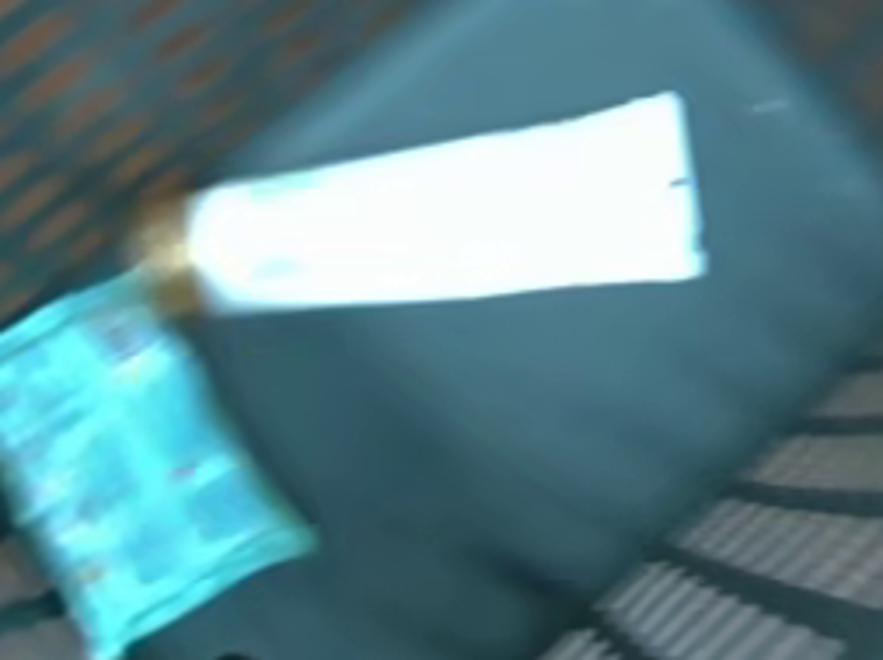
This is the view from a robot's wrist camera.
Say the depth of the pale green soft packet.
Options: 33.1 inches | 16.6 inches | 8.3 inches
16.6 inches
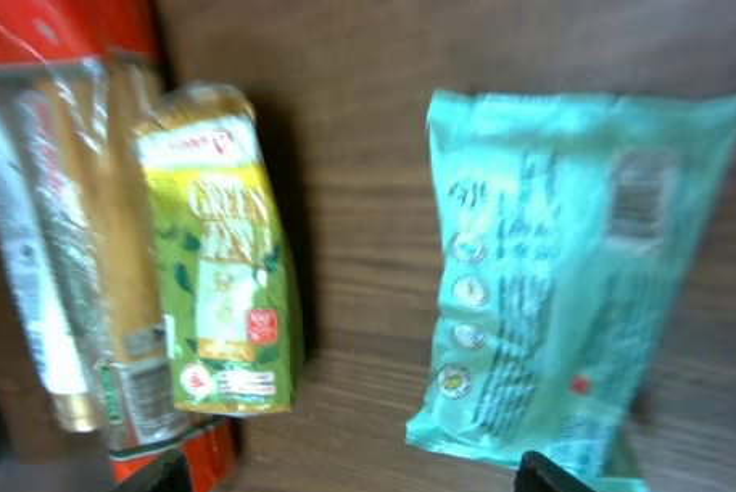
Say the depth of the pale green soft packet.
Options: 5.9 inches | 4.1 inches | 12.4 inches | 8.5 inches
5.9 inches
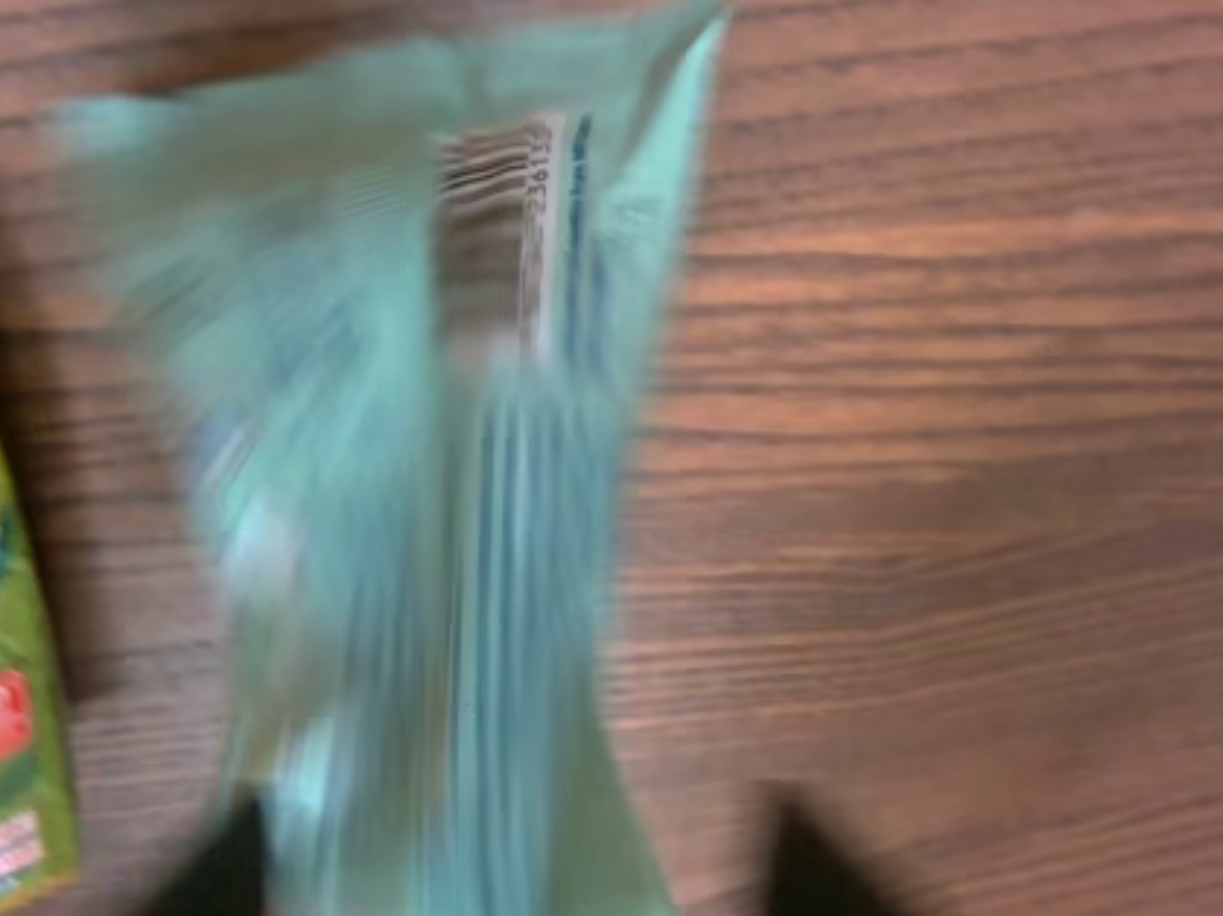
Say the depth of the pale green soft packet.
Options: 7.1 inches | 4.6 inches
7.1 inches
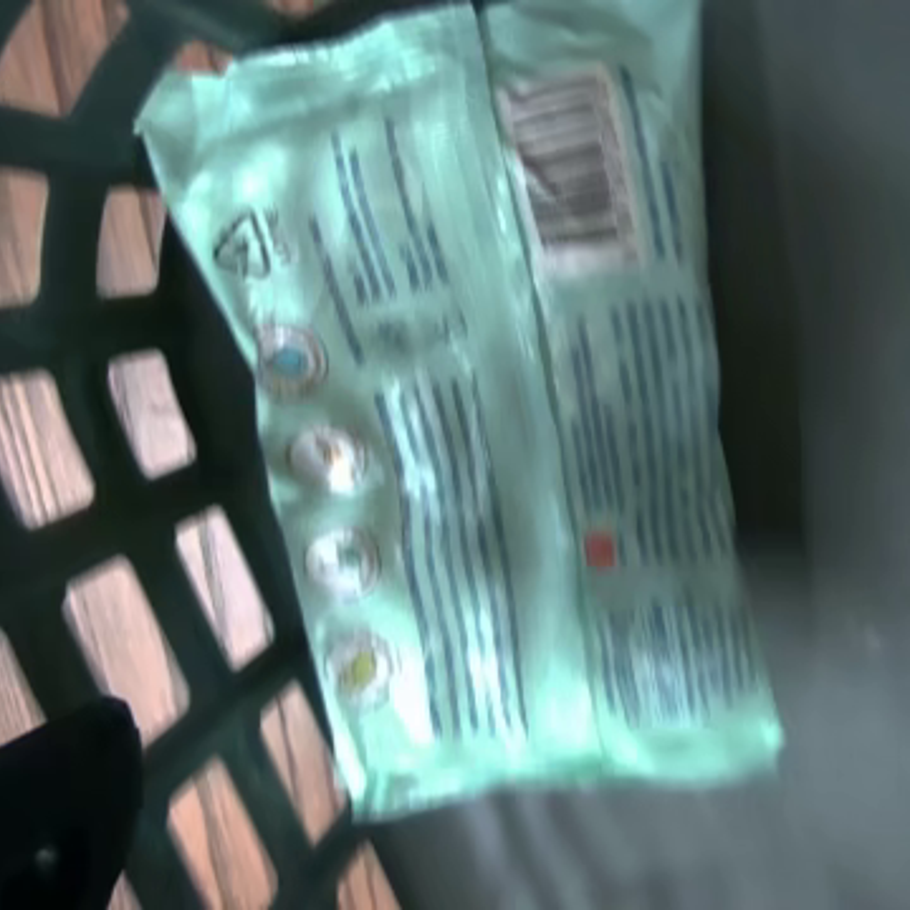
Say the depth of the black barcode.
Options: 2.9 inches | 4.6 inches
4.6 inches
